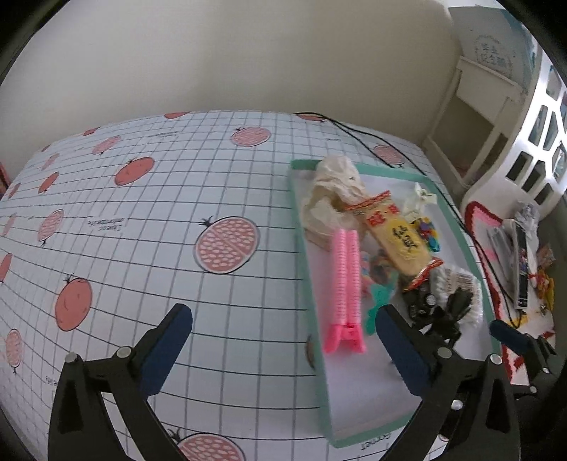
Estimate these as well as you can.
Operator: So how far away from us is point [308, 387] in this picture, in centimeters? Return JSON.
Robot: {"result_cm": 14.7}
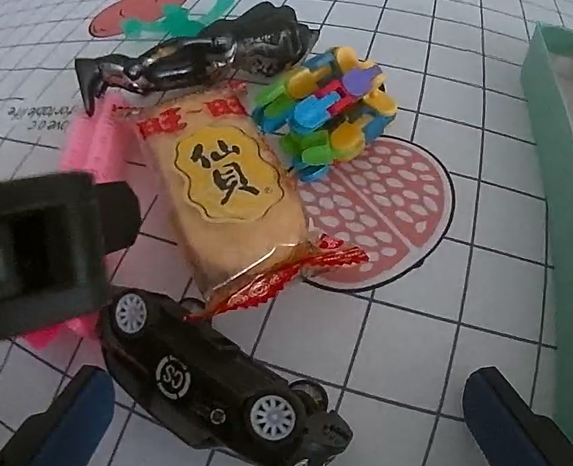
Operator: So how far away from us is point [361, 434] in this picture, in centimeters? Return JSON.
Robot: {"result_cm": 10.7}
